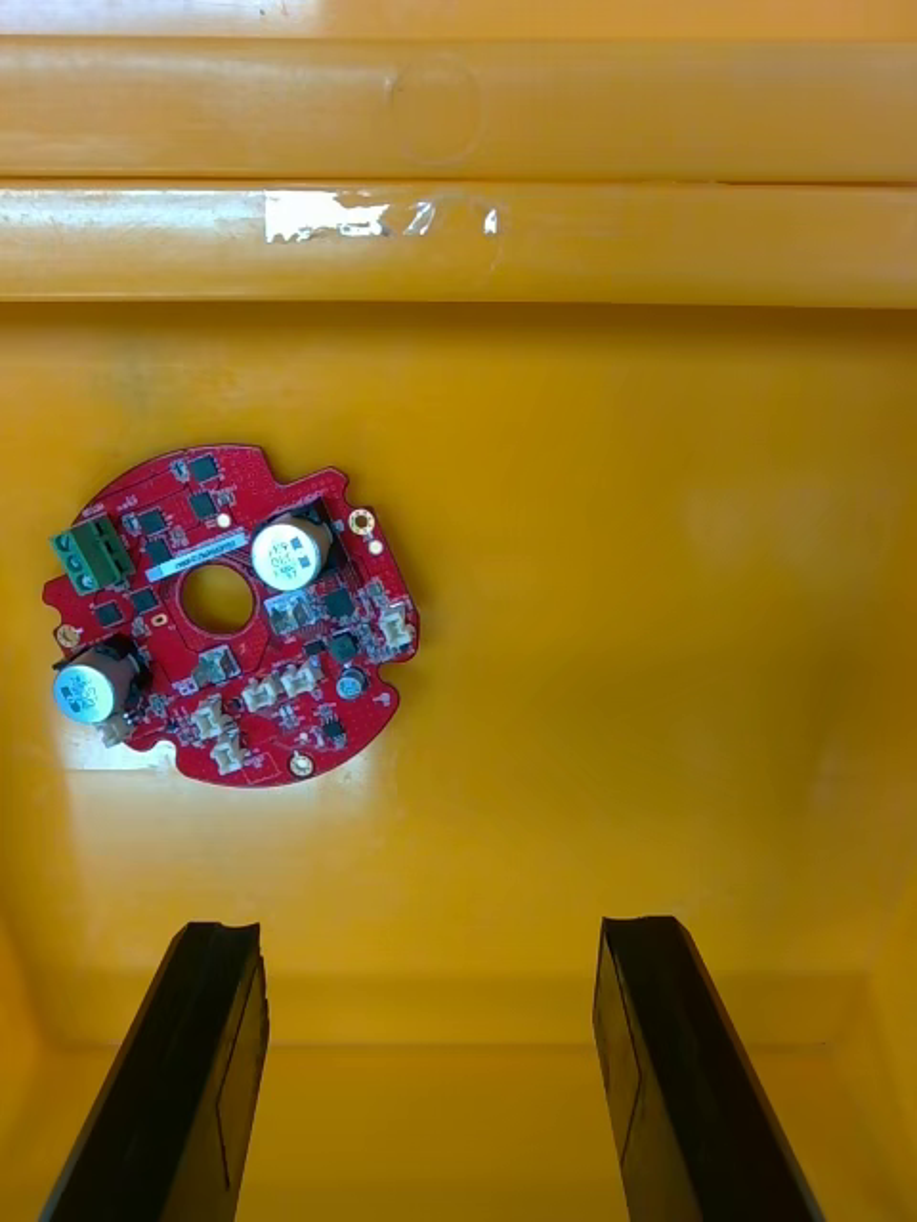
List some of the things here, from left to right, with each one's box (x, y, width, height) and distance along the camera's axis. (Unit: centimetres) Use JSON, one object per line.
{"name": "yellow plastic bin", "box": [0, 0, 917, 1222], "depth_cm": 16.5}
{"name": "red circuit board", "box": [44, 445, 374, 344], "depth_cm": 19.3}

